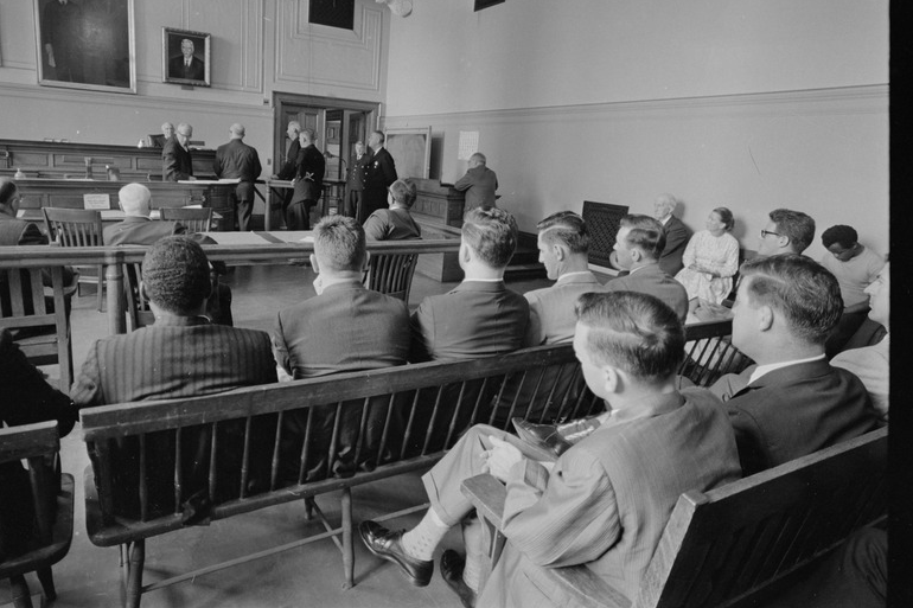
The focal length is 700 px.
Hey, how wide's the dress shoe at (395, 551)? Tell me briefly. Probably around 0.11 m.
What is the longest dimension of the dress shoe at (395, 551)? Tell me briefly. Approximately 0.31 m.
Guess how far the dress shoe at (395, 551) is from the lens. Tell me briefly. Estimated at 2.41 m.
